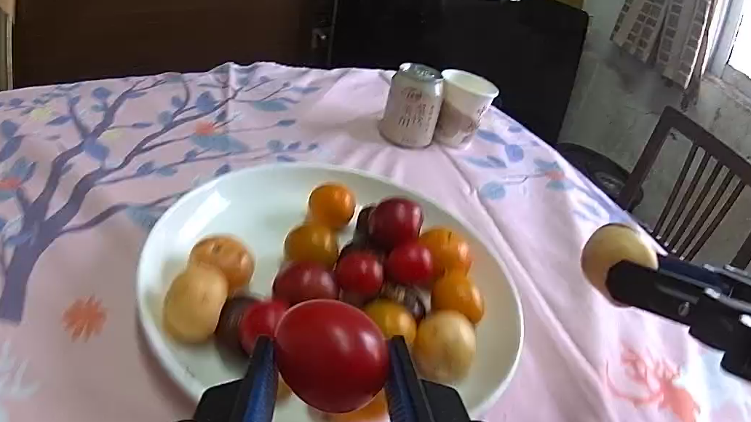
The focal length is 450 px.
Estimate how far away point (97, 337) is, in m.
0.26
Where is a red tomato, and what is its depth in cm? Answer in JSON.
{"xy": [334, 365], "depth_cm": 10.9}
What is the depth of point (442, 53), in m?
1.24
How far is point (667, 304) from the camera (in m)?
0.14
